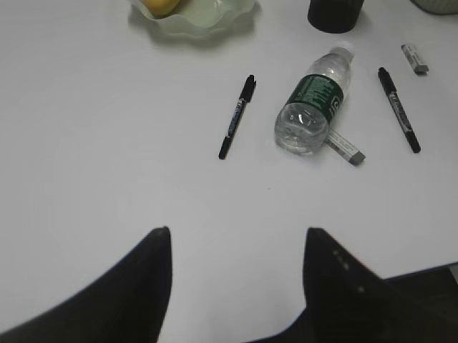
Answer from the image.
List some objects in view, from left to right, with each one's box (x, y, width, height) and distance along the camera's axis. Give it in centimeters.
pale green bowl: [128, 0, 127, 36]; 56.9 cm
black marker pen: [218, 75, 38, 84]; 46.3 cm
clear plastic bottle: [275, 41, 79, 114]; 38.9 cm
black cylindrical cup: [308, 0, 56, 33]; 53.4 cm
gray and white eraser: [325, 129, 41, 37]; 41.5 cm
black marker pen: [378, 67, 43, 86]; 48.6 cm
gray and white eraser: [401, 44, 28, 30]; 49.8 cm

